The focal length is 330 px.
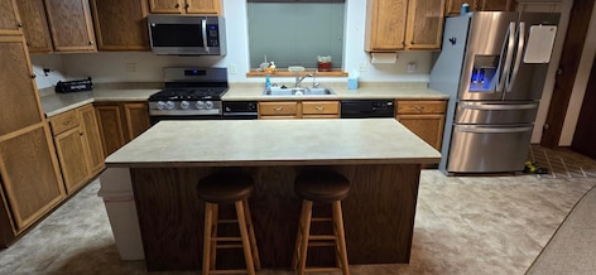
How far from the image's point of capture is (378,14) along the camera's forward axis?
11.5ft

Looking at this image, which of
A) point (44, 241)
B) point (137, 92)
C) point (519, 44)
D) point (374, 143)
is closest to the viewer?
point (374, 143)

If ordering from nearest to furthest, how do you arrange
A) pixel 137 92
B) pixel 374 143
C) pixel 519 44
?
pixel 374 143
pixel 519 44
pixel 137 92

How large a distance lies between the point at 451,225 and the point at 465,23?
1911 mm

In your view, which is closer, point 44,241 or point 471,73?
point 44,241

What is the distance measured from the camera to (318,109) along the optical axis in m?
3.49

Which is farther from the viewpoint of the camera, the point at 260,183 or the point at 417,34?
the point at 417,34

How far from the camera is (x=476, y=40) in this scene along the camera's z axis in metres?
3.08

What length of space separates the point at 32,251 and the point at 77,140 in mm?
1159

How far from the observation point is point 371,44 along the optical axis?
11.9 feet

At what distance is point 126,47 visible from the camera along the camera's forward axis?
3.52 meters

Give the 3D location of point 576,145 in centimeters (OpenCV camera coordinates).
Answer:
(368, 11, 429)

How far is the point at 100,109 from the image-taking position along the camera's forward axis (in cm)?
342

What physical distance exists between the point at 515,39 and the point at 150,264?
3541mm

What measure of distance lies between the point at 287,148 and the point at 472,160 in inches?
101

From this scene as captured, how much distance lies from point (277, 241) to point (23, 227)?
1905 mm

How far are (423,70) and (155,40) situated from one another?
3072 mm

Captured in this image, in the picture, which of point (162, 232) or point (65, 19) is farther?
point (65, 19)

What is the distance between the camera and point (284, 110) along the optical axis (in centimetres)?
347

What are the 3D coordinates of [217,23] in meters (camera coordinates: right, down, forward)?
(-0.83, -1.18, 3.41)

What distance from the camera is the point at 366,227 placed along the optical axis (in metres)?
2.03

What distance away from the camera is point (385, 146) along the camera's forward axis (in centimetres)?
180

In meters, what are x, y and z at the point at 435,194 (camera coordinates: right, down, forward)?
(1.32, 0.56, 3.12)
